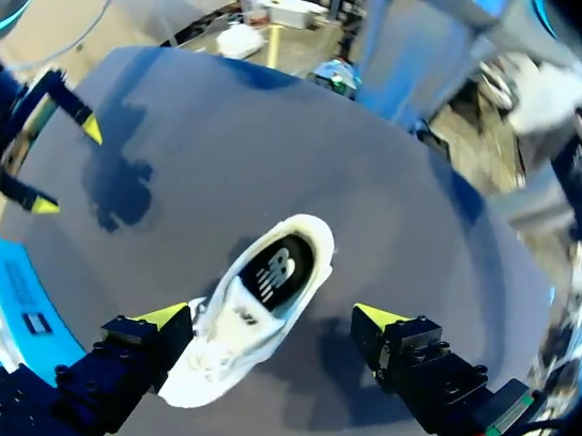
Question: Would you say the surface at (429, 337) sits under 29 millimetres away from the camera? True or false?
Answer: false

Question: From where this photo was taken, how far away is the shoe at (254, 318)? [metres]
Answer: about 0.168 metres

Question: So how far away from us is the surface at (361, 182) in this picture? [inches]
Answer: about 12.8 inches

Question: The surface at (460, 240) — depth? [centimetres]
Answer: about 31.2 centimetres

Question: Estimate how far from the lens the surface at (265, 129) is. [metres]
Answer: about 0.339 metres

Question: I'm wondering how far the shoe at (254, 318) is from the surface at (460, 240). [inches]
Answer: about 14.1 inches

